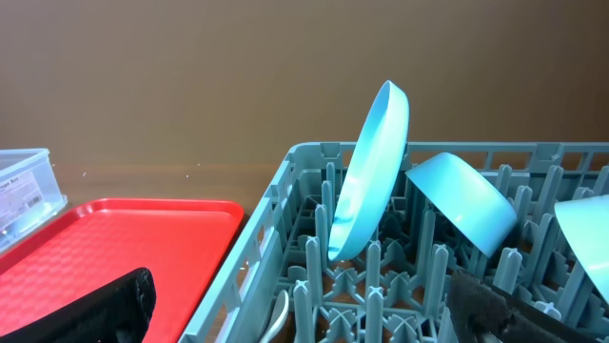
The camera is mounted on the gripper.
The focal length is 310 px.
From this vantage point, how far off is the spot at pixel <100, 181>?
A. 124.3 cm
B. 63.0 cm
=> B.
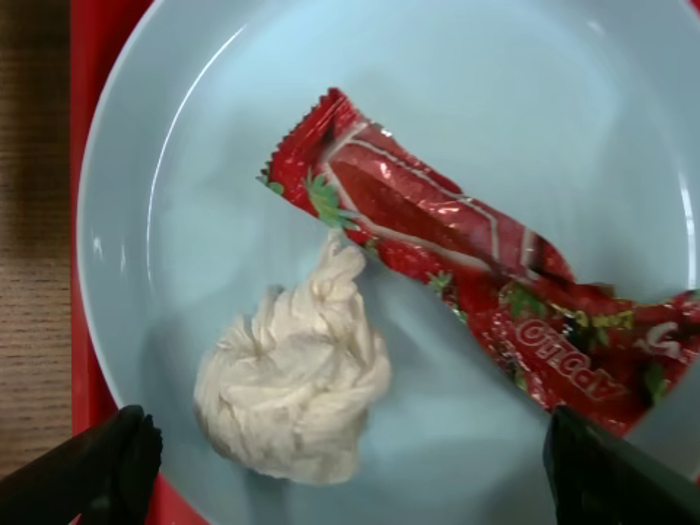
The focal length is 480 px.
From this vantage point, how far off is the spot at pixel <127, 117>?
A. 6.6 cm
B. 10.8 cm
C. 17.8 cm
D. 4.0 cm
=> B.
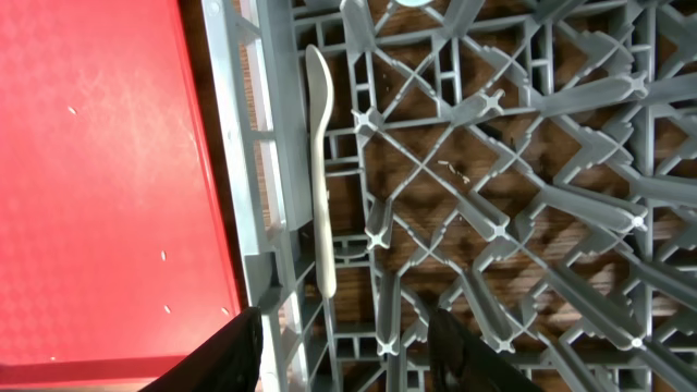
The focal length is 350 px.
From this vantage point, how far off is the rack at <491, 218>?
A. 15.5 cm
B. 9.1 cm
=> A.
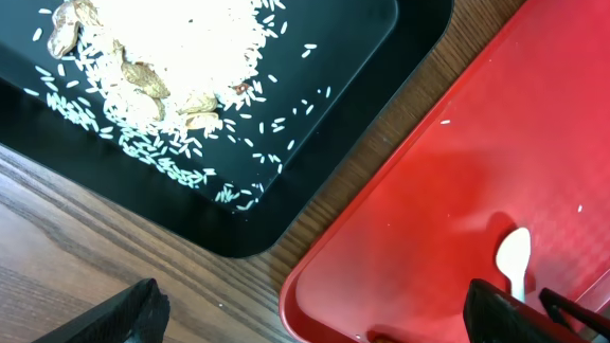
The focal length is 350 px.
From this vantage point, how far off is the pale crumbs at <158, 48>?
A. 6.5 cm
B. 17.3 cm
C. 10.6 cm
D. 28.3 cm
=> B.
